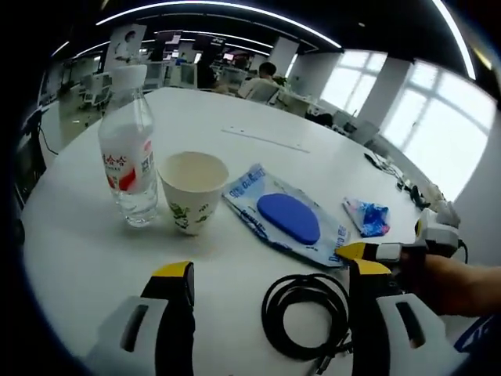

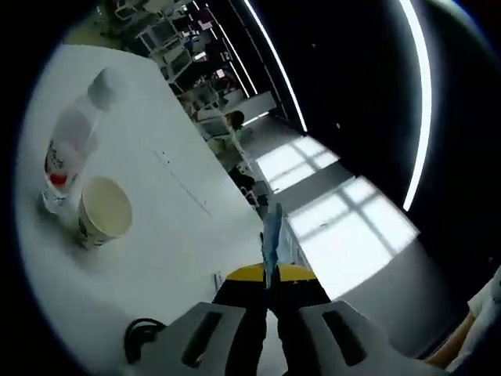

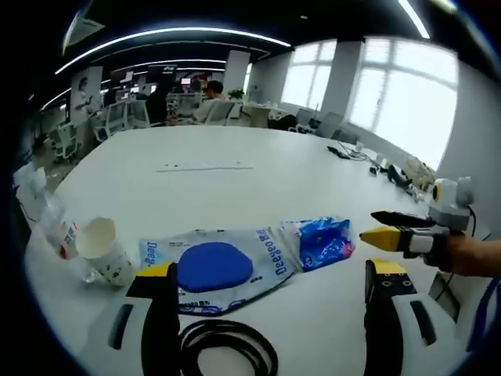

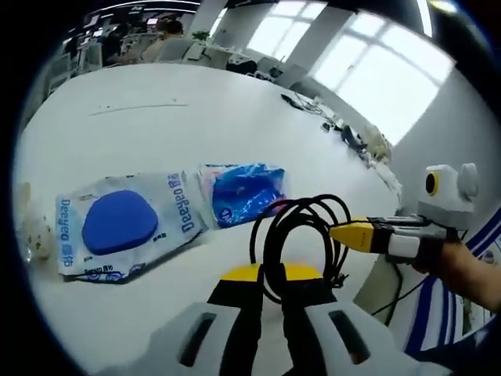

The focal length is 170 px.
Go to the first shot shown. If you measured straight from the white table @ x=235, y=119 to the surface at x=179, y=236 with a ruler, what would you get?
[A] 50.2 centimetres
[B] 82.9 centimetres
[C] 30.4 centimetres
[A]
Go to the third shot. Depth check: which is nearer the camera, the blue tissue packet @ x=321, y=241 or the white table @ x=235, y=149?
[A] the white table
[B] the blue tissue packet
[B]
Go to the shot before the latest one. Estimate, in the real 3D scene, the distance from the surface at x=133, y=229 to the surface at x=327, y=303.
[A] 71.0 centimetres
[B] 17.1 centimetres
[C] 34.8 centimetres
[C]
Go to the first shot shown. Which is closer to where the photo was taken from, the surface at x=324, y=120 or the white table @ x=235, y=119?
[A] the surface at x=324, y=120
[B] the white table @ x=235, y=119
[B]
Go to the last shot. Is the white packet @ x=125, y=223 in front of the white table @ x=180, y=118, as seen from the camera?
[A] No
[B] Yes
[B]
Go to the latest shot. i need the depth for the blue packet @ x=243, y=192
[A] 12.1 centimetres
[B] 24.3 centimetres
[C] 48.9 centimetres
[B]
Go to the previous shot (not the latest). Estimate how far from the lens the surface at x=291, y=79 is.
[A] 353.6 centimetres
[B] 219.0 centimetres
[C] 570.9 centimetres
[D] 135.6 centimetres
[A]
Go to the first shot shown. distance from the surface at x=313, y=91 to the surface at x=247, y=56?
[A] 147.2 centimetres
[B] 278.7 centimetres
[B]
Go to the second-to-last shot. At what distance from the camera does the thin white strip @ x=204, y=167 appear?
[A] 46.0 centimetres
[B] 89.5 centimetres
[A]
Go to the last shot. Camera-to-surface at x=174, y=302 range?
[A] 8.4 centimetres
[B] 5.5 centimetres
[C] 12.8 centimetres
[C]
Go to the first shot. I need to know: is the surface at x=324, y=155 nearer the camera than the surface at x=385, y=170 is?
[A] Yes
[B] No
[A]
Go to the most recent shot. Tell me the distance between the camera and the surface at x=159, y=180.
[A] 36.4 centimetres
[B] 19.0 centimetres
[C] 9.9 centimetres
[B]
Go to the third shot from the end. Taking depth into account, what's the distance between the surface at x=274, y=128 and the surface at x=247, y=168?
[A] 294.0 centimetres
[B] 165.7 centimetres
[A]
